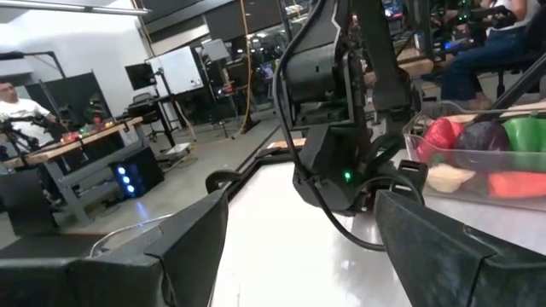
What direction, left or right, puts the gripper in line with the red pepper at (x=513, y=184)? right
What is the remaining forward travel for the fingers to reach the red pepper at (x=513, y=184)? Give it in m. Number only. 0.202
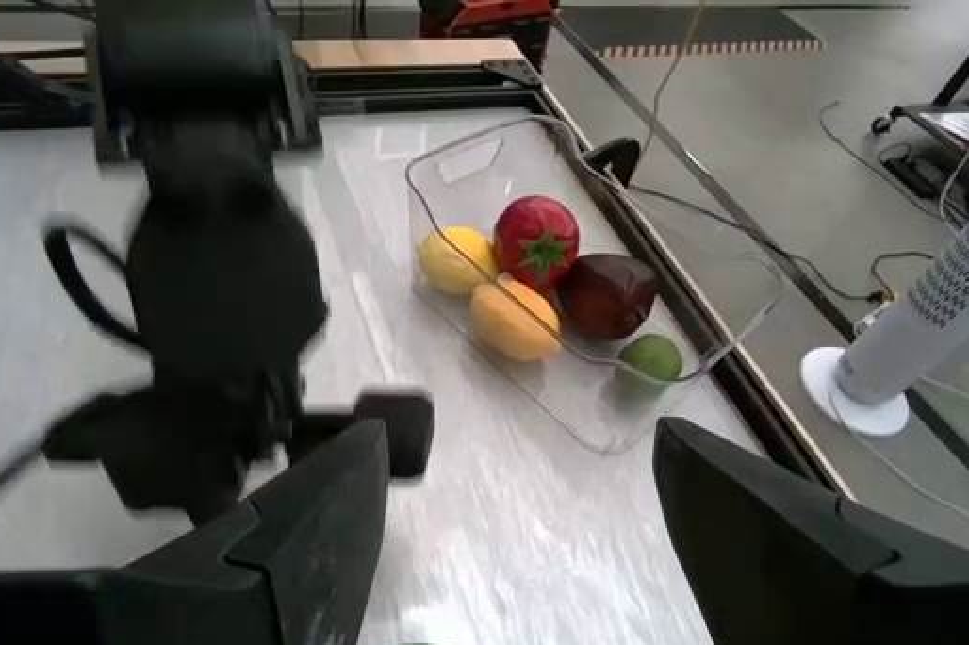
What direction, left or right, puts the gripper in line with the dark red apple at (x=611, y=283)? right
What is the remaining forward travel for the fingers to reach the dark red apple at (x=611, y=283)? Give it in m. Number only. 0.367
